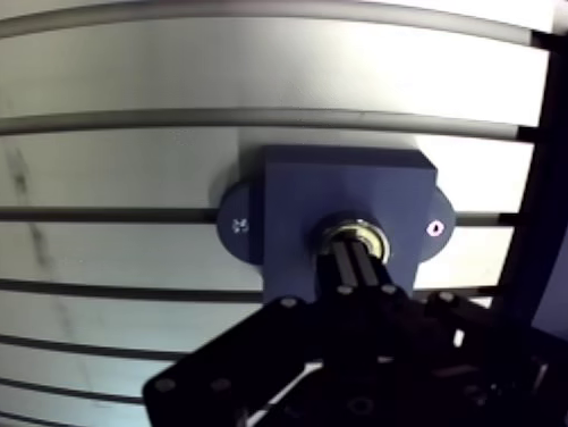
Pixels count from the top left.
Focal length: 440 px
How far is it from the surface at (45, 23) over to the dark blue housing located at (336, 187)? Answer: The surface at (45, 23) and the dark blue housing located at (336, 187) sit about 15.7 cm from each other.
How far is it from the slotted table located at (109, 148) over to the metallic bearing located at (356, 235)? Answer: The slotted table located at (109, 148) and the metallic bearing located at (356, 235) sit about 12.1 cm from each other.
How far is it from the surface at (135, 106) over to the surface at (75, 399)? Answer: The surface at (135, 106) and the surface at (75, 399) sit about 22.9 cm from each other.
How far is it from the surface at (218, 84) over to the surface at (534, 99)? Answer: The surface at (218, 84) and the surface at (534, 99) sit about 15.6 cm from each other.
